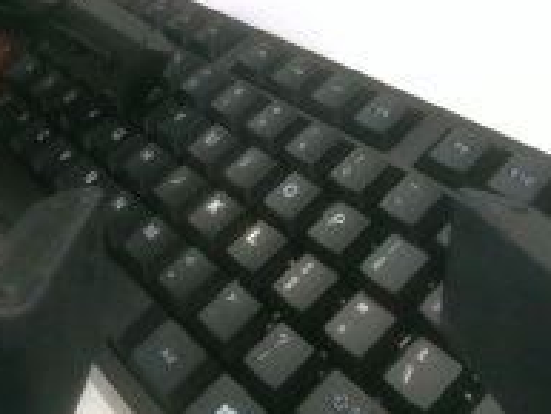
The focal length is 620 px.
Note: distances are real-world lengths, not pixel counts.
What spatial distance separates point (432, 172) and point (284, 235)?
4.6cm

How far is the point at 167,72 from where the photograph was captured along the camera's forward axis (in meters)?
0.232

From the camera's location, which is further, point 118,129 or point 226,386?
point 118,129

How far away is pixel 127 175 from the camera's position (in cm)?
20.5

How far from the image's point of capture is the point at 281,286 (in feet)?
0.537

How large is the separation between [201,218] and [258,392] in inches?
2.20

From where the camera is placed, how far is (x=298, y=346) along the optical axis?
153mm

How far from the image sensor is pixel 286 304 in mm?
162

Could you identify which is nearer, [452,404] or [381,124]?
[452,404]

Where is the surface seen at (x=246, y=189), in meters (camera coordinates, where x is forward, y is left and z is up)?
(0.187, 0.009, 0.005)

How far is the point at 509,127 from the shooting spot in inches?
8.27

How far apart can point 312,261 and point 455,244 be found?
69 millimetres

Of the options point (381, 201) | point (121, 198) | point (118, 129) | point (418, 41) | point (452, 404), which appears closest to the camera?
point (452, 404)

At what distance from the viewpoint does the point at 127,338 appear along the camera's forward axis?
16.7 cm

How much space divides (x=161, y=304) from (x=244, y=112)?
0.238ft

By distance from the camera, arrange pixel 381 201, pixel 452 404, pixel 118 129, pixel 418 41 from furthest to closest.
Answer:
pixel 418 41 → pixel 118 129 → pixel 381 201 → pixel 452 404

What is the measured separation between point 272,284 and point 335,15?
14.6cm

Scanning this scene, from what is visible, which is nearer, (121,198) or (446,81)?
(121,198)

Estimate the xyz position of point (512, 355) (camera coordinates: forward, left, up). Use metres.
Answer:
(0.087, -0.032, -0.020)

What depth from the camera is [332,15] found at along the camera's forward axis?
270 mm

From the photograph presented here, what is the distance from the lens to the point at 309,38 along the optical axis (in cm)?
26.3

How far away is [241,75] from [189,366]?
11.5 cm

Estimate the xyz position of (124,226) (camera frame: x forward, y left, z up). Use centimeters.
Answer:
(19.1, 4.8, -0.6)
